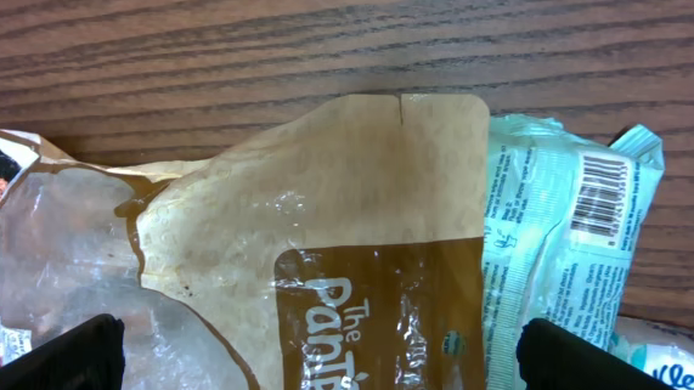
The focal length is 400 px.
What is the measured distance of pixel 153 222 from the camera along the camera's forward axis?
118 millimetres

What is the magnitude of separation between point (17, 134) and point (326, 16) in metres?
0.130

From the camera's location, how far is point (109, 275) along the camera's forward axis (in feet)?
0.434

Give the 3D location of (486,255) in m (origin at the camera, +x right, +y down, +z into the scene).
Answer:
(0.046, 0.020, 0.131)

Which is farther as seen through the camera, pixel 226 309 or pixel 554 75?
pixel 554 75

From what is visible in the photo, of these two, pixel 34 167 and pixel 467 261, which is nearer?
pixel 467 261

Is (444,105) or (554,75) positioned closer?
(444,105)

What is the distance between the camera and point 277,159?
0.372ft

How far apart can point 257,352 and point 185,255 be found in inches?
1.47

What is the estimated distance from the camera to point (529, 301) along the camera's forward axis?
12.9 centimetres

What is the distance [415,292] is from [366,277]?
0.016 meters

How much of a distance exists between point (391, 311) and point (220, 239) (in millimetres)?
55

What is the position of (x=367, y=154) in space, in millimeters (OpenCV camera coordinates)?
(6, -12, 114)

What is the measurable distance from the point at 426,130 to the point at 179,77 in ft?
0.342

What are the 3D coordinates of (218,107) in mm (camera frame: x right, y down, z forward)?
(-52, -36, 158)

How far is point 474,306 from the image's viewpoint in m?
0.127

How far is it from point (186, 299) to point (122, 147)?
82mm

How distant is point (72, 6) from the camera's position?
6.22 inches

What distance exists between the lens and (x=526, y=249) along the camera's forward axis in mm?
128

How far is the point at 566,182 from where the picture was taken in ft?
0.405

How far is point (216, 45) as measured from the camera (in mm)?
154
